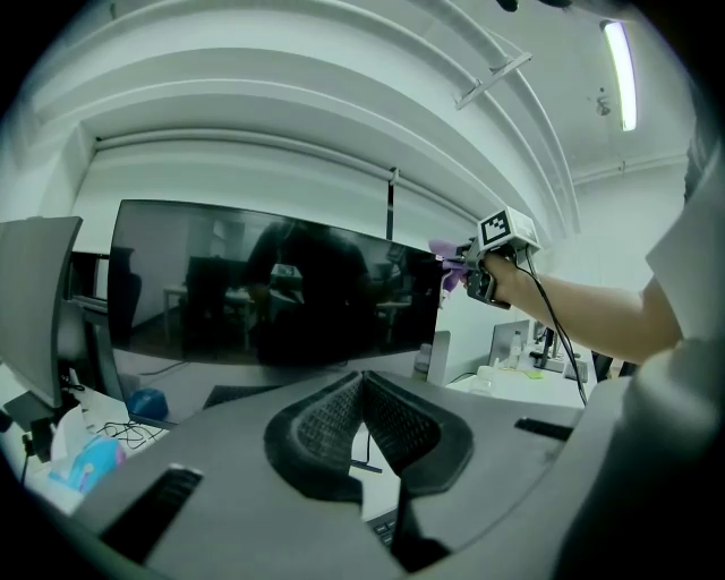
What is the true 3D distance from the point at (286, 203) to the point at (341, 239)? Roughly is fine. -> 536 mm
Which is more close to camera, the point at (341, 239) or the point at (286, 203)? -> the point at (341, 239)
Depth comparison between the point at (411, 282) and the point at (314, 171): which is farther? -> the point at (314, 171)
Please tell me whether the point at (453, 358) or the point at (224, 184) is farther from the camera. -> the point at (453, 358)
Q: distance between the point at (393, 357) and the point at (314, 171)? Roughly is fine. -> 813 mm
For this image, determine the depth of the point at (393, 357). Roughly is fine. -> 330 mm
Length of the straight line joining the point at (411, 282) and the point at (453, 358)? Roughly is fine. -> 995 mm
